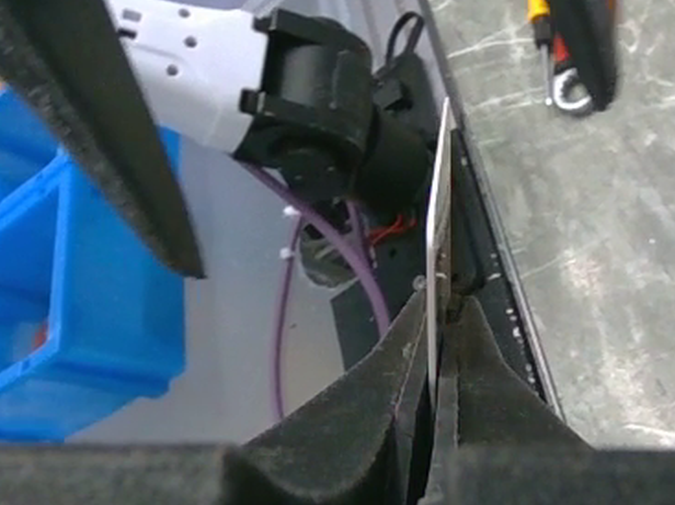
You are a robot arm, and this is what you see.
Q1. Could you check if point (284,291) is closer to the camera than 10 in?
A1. No

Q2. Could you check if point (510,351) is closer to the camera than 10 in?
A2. No

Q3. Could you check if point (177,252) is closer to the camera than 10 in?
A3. Yes

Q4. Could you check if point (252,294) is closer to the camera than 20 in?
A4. No

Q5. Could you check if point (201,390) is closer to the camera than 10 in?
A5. No

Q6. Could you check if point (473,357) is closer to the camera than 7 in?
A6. Yes

